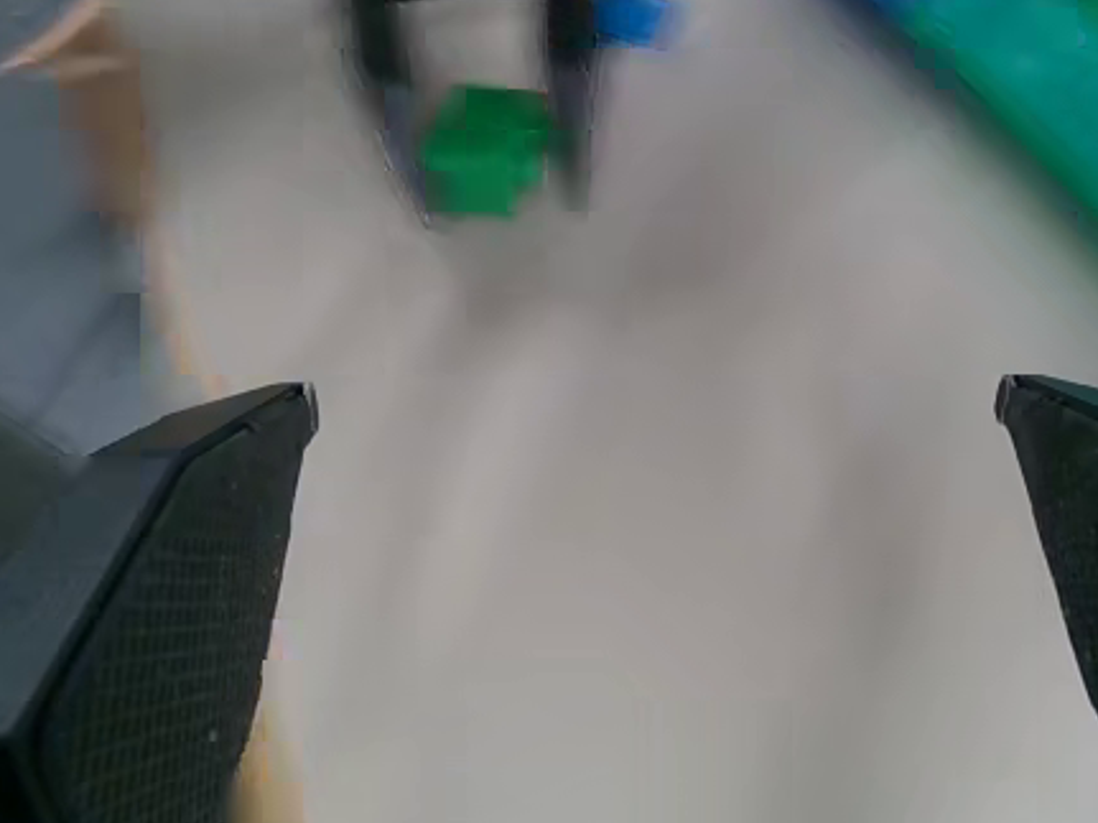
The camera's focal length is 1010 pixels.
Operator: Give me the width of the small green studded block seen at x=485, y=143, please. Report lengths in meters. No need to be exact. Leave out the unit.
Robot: 0.03
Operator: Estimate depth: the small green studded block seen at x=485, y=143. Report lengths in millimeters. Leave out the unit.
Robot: 230
